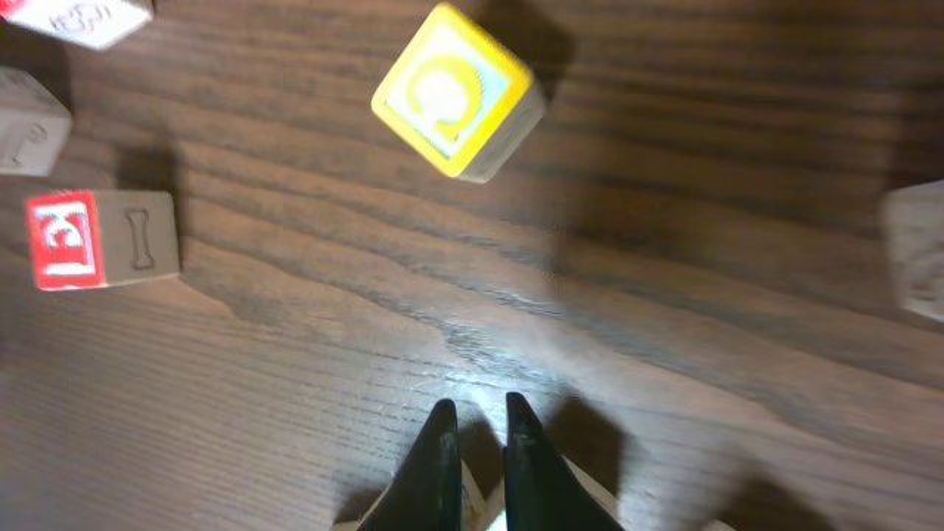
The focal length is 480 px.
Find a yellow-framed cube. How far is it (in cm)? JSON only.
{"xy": [457, 96], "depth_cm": 11.1}
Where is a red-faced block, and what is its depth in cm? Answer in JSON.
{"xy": [103, 233], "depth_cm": 14.7}
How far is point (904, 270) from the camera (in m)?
0.112
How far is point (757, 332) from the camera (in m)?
0.126
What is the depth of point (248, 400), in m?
0.173
